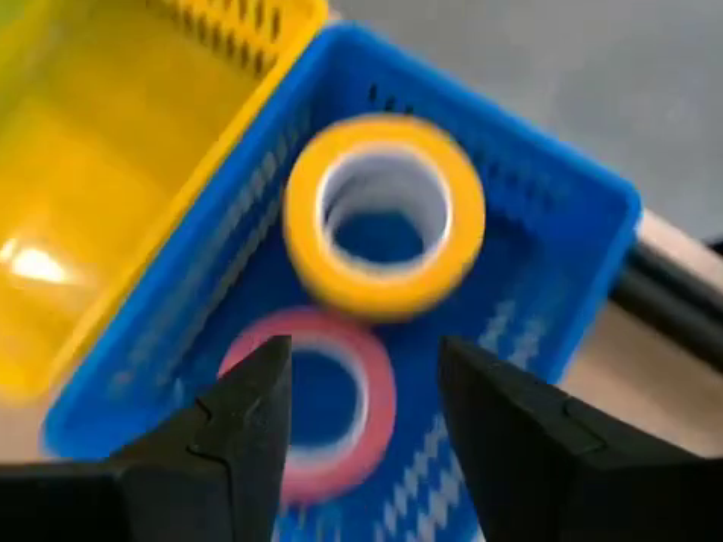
* **Wrist-cam up/down from the tool axis toward the pink tape roll at 324,471:** down
* **forward fingertip travel left to the yellow basket at 40,114 (cm):** 11.8
* **the pink tape roll at 324,471 offset from the gripper tips along pointing direction (cm):** 2.7
